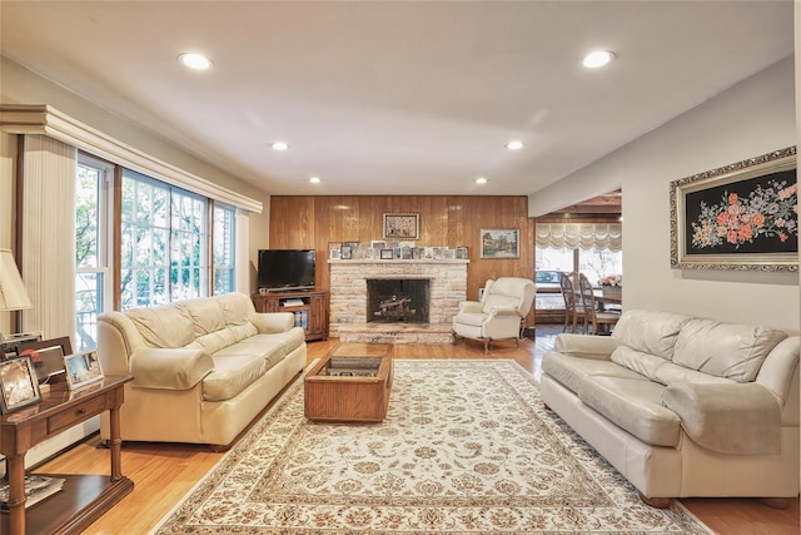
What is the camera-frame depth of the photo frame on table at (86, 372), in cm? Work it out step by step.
Opposite edges: (66, 374), (101, 364)
Physical size across the view ≈ 19.4 cm
Size in the image = √((101 - 66)² + (374 - 364)²) = 36 px
Focal length ≈ 380 px
Depth = focal length · physical size / size in the image = 380 · 19.4 / 36 = 204.8 cm
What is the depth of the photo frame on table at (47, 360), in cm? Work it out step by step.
Opposite edges: (18, 352), (73, 352)
Physical size across the view ≈ 28.0 cm
Size in the image = 73 - 18 = 55 px
Depth = focal length · physical size / size in the image = 380 · 28.0 / 55 = 193.5 cm
